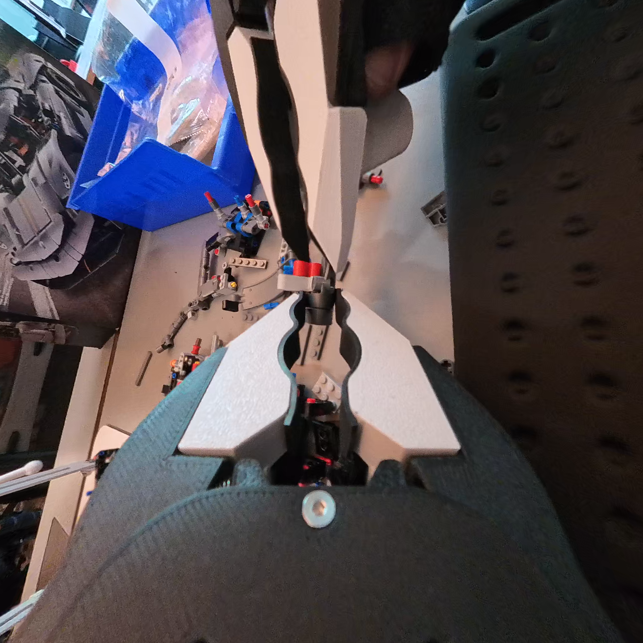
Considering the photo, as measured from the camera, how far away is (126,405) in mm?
369

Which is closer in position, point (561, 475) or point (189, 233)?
point (561, 475)

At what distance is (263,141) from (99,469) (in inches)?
15.51

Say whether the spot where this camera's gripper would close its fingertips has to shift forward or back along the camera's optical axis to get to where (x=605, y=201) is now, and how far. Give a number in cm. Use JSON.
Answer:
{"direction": "back", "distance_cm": 4.4}

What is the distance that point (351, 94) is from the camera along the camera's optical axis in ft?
0.28

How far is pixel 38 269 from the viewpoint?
372 millimetres

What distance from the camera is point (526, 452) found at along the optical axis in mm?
105

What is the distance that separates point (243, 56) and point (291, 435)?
150mm

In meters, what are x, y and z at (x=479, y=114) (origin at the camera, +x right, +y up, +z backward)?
(0.084, 0.110, -0.144)

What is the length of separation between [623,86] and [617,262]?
77 millimetres

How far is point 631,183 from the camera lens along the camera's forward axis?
0.343 ft

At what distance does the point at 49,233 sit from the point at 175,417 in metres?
0.49

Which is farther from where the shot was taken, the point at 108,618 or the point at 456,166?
the point at 456,166

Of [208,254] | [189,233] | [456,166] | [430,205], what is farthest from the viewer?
[189,233]

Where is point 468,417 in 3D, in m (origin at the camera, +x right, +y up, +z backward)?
(0.038, -0.025, -0.070)

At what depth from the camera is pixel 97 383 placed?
44.8 centimetres

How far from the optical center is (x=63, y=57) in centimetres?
236.9

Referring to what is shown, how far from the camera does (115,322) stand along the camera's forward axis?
17.39 inches

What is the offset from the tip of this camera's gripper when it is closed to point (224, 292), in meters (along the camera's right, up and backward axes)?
(-0.100, 0.014, -0.125)

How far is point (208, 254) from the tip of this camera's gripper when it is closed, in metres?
0.21

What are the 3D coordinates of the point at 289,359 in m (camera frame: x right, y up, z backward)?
(-0.012, -0.015, -0.103)

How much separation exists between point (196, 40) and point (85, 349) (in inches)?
21.17

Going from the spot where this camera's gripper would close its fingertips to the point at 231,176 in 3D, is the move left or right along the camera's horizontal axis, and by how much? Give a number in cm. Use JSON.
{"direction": "left", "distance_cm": 8.5}

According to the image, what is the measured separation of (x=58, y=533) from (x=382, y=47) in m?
0.68

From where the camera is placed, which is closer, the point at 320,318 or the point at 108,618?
the point at 108,618

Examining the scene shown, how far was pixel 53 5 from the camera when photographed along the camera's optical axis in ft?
8.27

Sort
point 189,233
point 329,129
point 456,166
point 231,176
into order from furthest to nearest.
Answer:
point 189,233 → point 231,176 → point 456,166 → point 329,129
